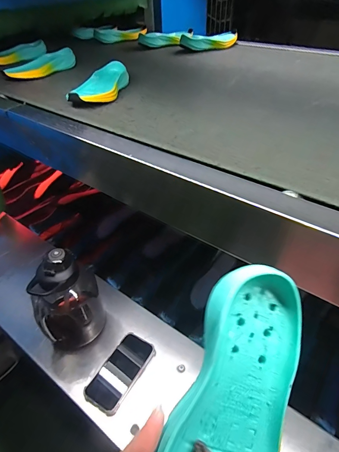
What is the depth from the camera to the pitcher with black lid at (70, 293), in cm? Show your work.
Opposite edges: (50, 249), (80, 348)
Actual size across the view ≈ 21.3 cm
Size in pixels = √((80 − 50)² + (348 − 249)²) = 103 px
Focal length ≈ 310 px
Depth = focal length × actual size / size in pixels = 310 × 21.3 / 103 = 64.1 cm
